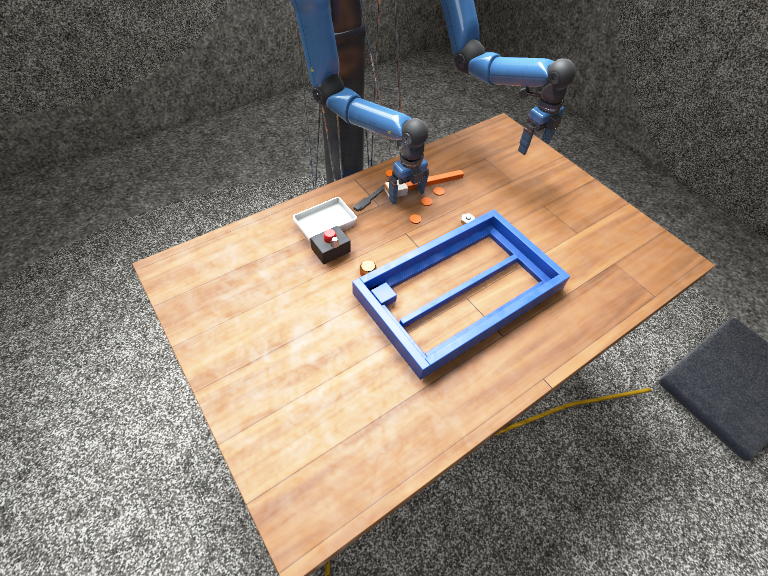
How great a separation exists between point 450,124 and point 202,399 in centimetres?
259.3

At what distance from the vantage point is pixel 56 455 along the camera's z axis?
168.9cm

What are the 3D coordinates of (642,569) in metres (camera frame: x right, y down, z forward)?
(0.889, 0.968, 1.558)

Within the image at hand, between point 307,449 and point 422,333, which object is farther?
point 422,333

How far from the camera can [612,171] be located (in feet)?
9.313

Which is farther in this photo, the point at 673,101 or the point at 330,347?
the point at 673,101

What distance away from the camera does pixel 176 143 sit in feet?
9.197

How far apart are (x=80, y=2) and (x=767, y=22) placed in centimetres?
329.2

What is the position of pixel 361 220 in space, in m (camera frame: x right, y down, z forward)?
(-0.068, -0.204, 1.371)

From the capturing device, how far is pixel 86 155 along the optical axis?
2698 millimetres

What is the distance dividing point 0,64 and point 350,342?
2404mm

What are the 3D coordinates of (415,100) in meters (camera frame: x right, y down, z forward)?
(0.223, -1.328, 3.209)

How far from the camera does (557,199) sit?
4.817 feet

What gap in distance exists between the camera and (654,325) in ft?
7.092

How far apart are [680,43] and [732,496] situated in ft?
7.459

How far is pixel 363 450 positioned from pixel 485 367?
1.158 feet

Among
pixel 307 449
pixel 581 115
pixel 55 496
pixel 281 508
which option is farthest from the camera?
pixel 581 115

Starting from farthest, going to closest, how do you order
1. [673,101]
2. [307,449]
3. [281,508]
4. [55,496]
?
[673,101]
[55,496]
[307,449]
[281,508]

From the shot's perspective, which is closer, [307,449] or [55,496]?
[307,449]

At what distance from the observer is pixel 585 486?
67.37 inches

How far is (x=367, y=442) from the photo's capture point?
0.978 m

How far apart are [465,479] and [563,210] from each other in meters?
1.038

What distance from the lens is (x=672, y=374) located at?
1.955m
